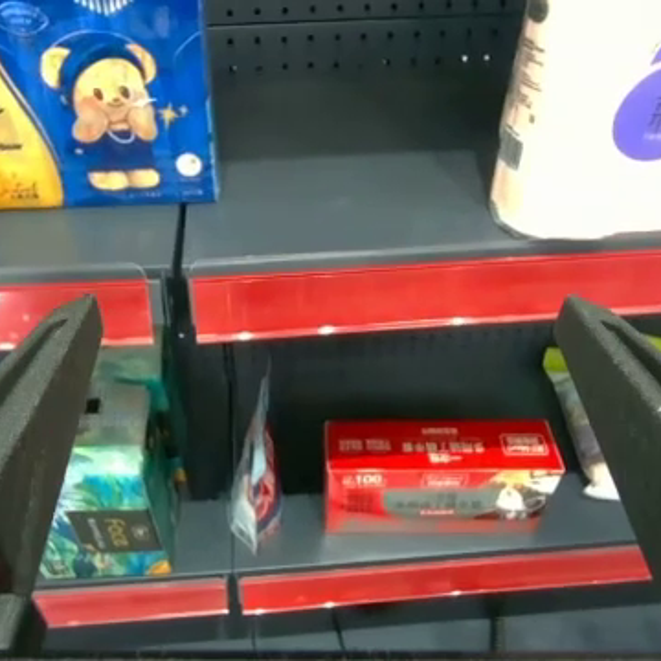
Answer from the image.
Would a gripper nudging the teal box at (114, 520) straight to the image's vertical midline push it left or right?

right

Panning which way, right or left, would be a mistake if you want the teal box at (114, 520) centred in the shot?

right

